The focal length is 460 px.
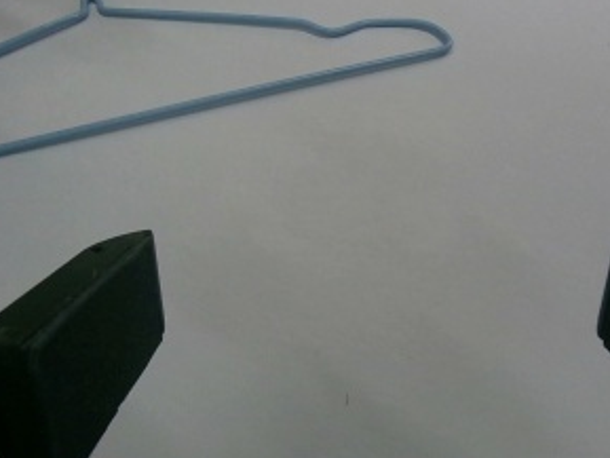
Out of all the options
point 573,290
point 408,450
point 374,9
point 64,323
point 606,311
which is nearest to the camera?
point 64,323

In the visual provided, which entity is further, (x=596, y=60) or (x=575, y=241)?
(x=596, y=60)

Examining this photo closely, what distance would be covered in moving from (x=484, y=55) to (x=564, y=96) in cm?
5.1

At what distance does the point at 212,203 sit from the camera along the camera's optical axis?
0.22 metres

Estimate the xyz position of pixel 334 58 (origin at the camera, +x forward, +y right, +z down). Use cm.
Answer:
(26.4, 1.7, -9.9)

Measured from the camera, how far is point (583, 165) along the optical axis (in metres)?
0.22

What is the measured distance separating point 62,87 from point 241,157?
4.48 inches

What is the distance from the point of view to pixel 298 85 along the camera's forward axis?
0.833 feet

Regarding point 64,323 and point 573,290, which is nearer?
point 64,323

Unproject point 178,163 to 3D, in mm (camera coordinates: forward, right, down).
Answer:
(229, -62, -32)

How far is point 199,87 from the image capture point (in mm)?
256

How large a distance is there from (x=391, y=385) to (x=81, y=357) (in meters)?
0.13

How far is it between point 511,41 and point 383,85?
3.54 inches

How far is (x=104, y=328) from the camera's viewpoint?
0.241 ft

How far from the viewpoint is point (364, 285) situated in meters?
0.19

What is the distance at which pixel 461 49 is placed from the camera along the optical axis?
0.872 ft

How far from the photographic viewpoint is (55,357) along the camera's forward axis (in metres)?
0.06
